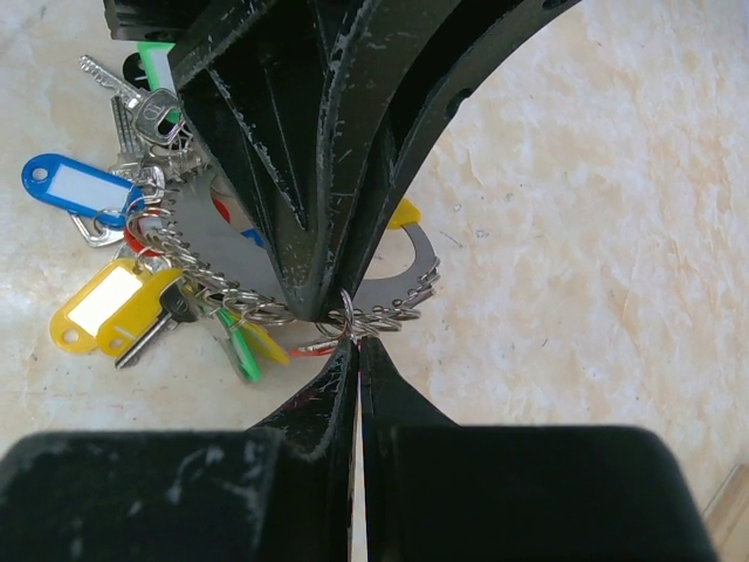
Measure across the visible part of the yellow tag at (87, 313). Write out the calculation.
True size ~ 4.8 cm
Opposite edges: (61, 348), (130, 258)
Size in the image = sqrt((130 - 61)**2 + (348 - 258)**2) = 113 px
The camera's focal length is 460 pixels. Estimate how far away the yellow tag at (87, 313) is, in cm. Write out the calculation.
Depth = focal length * true size / size in the image = 460 * 4.8 / 113 = 19.5 cm
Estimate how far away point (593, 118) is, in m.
0.368
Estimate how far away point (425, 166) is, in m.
0.289
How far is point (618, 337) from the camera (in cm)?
36.0
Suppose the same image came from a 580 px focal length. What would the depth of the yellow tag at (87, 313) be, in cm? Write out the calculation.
Depth = focal length * true size / size in the image = 580 * 4.8 / 113 = 24.6 cm
